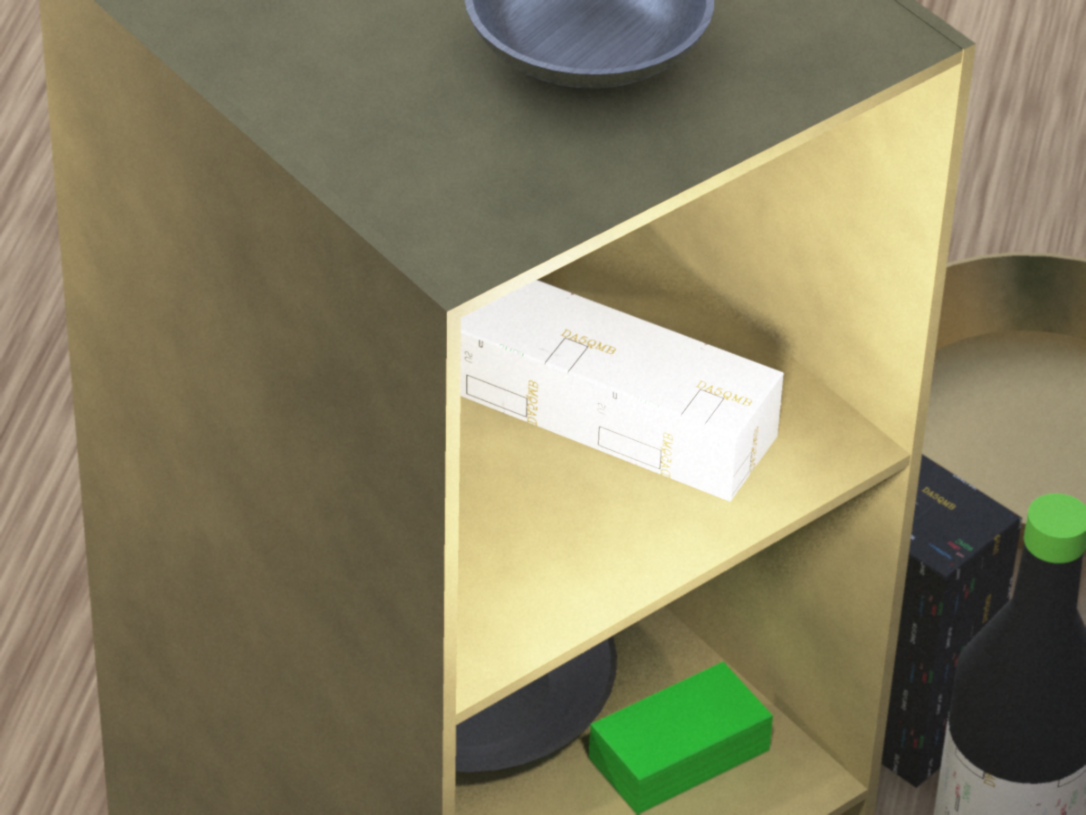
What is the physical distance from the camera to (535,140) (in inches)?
55.18

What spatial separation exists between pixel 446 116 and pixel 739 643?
1.500ft

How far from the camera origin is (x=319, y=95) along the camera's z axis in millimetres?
1418

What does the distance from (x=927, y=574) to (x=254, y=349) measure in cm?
57.5

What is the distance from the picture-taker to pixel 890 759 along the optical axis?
205.0cm

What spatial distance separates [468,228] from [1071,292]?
100.8 cm

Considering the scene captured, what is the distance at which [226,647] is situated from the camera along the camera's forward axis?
1.628m

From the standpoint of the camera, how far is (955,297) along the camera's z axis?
7.551ft

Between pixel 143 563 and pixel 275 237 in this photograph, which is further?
pixel 143 563

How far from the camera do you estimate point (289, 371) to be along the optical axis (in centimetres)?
145.7

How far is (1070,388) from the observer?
2.278 metres

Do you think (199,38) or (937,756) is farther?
(937,756)

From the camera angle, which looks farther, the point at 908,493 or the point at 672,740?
the point at 672,740

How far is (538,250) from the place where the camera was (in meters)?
1.356

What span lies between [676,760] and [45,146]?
0.868m

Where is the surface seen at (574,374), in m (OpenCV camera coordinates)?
(0.013, -0.014, 1.574)

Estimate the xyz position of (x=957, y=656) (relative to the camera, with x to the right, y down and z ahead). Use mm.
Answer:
(222, 133, 1996)
